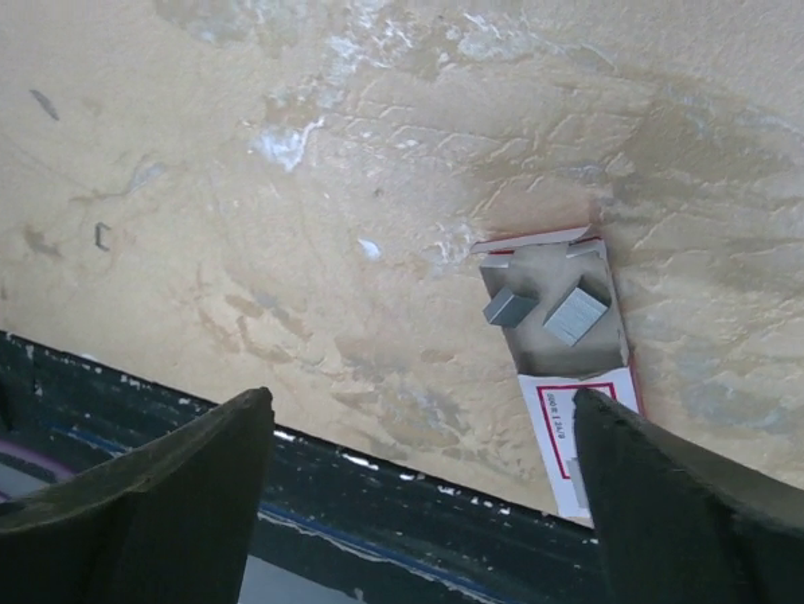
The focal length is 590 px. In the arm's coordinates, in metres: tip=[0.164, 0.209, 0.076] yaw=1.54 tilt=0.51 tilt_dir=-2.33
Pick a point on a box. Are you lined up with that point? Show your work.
Box: pixel (543, 262)
Spot straight below the gripper: (489, 330)
Gap right in the image ≈ 0.014 m
Gap up in the image ≈ 0.023 m
Image right, in the arm's axes = (cos(yaw), sin(yaw)) = (cos(1.54), sin(1.54)) = (0.031, 1.000)
Image up, in the arm's axes = (-sin(yaw), cos(yaw)) = (-1.000, 0.031)
Move = gap right × image right + gap up × image up = 0.014 × (0.031, 1.000) + 0.023 × (-1.000, 0.031) = (-0.023, 0.015) m
New position = tip + move = (0.164, 0.209) + (-0.023, 0.015) = (0.141, 0.224) m
Distance to move = √((-0.023)² + 0.015²) = 0.027 m
Lined up (within 0.02 m)? 0.027 ≥ 0.02, so no
